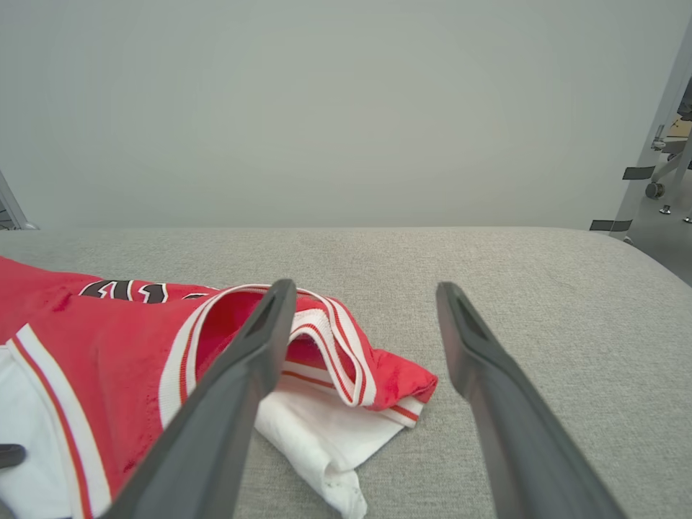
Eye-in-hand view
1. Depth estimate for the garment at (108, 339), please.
22.1 centimetres
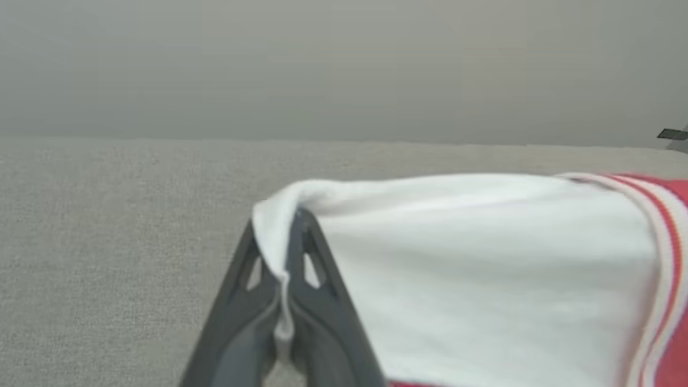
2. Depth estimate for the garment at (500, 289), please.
13.0 centimetres
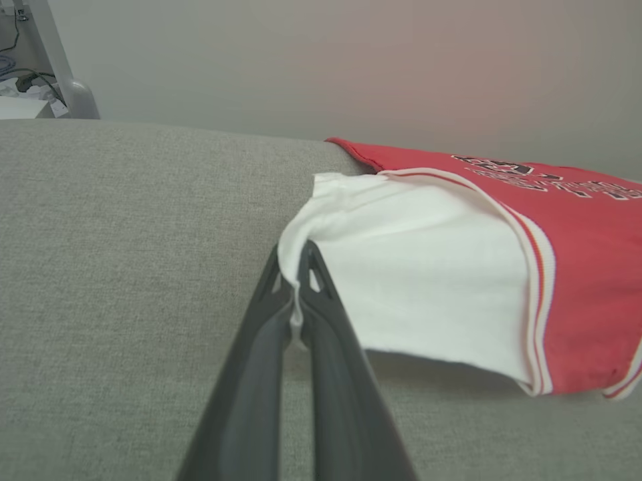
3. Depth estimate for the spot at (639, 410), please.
20.7 centimetres
